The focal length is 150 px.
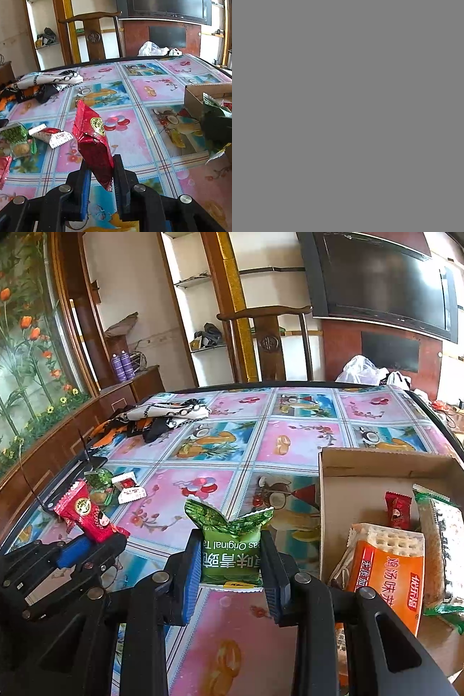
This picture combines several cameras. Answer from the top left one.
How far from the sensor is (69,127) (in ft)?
0.835

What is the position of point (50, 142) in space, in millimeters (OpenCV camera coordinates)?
(-93, 38, 198)

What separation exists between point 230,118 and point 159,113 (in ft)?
0.576

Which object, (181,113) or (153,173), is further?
(181,113)

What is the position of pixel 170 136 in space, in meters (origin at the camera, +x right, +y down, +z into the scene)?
(0.084, 0.031, 0.219)

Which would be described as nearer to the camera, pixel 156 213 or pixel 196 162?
pixel 156 213

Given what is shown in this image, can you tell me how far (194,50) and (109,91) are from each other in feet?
6.252

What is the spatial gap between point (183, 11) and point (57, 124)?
1806 mm

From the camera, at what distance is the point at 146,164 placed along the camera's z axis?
183 mm

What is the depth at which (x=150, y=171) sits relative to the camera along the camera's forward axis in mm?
174

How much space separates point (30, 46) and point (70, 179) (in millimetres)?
1675

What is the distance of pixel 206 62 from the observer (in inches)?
21.10

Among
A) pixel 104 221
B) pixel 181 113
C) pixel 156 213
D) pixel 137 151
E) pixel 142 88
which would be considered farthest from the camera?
pixel 142 88

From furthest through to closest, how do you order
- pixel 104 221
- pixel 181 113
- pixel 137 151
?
pixel 181 113 → pixel 137 151 → pixel 104 221

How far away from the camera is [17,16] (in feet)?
3.490

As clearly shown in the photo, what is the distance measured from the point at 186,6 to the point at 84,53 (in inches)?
51.46

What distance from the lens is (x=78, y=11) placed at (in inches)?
47.28

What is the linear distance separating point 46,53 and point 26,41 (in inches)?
12.52

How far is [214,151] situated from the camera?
0.104m

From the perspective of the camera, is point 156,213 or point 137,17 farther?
point 137,17

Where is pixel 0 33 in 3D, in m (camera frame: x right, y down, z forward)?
(-1.225, -0.920, 1.096)

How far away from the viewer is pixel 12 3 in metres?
0.960

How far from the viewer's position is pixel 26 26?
1.159 metres
